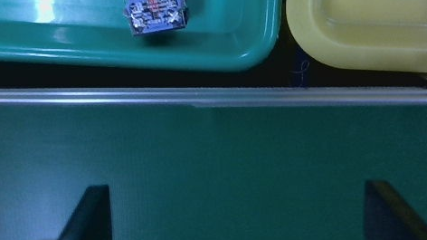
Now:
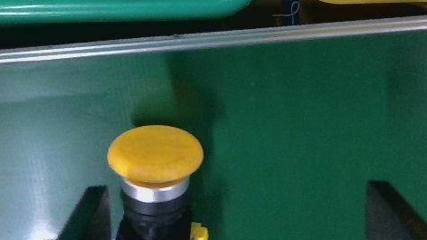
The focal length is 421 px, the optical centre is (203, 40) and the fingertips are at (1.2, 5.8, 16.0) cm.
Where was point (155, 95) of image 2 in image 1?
[171, 143]
